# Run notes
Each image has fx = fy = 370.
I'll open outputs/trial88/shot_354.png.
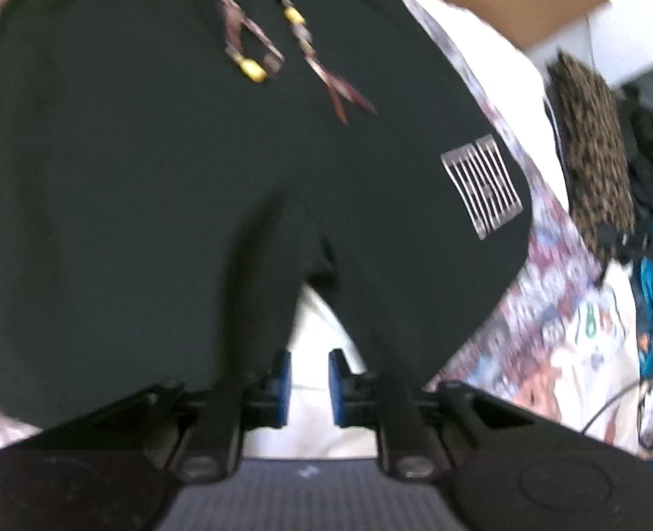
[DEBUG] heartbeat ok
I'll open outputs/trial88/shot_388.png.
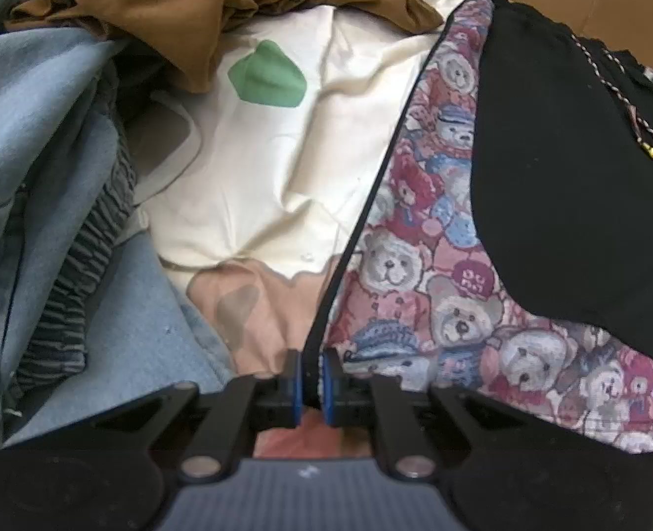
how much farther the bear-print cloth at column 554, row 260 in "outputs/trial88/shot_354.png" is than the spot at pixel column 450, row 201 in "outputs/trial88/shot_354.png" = 0.07 m
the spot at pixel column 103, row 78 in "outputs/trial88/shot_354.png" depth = 0.19 m
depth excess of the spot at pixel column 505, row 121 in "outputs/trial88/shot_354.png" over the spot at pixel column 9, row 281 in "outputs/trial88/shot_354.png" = 0.23 m
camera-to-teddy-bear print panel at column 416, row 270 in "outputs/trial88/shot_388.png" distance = 0.18 m
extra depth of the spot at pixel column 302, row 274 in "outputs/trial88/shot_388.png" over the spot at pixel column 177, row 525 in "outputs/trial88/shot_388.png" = 0.14 m
